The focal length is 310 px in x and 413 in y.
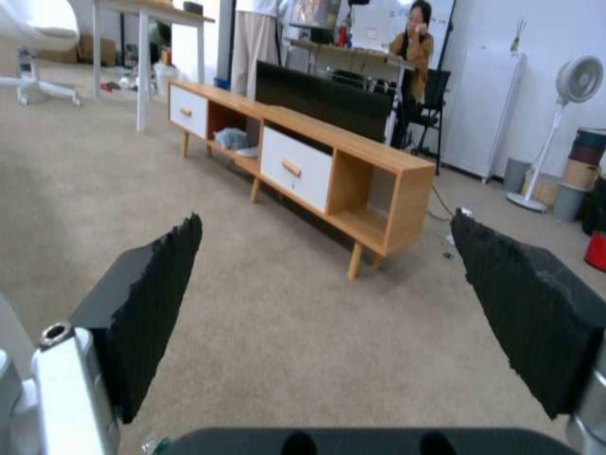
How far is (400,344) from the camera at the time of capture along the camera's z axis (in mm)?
1009

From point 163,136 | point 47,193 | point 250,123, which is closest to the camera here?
point 47,193

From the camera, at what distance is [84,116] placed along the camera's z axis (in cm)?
247.2

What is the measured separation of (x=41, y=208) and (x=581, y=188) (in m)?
3.729

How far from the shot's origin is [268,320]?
984mm

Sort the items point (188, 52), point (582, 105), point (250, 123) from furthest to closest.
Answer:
point (188, 52) → point (582, 105) → point (250, 123)

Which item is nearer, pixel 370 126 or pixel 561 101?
pixel 370 126

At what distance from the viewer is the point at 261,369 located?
2.698 feet

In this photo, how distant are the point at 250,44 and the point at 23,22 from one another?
1.839 meters

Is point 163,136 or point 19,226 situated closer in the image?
point 19,226

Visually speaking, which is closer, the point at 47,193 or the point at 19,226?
the point at 19,226

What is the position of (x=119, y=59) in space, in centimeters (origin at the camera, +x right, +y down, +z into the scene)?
(-310.4, -214.1, 515.4)

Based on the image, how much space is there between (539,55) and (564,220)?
1.390 metres

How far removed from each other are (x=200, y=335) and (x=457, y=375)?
30.67 inches

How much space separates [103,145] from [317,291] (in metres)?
1.716

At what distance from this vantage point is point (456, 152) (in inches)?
141.02

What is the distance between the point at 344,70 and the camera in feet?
9.635

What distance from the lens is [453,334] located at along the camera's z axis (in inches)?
43.25

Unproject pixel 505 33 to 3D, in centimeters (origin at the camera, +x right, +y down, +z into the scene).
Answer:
(221.8, -160.4, 334.7)

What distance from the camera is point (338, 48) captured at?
2774 millimetres

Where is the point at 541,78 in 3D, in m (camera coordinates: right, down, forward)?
(2.496, -1.188, 3.207)

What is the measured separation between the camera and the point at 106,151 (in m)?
1.914

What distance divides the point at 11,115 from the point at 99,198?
1.406m
